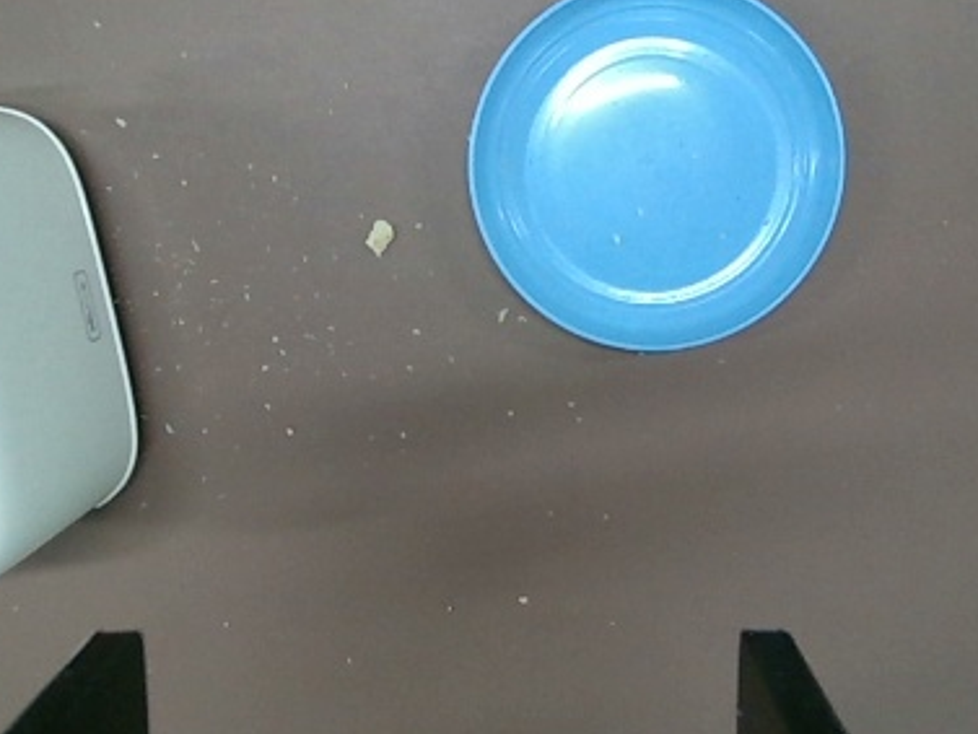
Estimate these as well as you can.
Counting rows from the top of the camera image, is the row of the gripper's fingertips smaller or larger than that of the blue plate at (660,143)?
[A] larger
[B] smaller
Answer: A
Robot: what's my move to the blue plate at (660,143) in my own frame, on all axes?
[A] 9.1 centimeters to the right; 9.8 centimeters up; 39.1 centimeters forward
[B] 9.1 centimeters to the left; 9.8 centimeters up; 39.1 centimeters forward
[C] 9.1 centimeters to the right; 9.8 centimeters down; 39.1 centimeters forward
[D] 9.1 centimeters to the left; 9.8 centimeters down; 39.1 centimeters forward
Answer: A
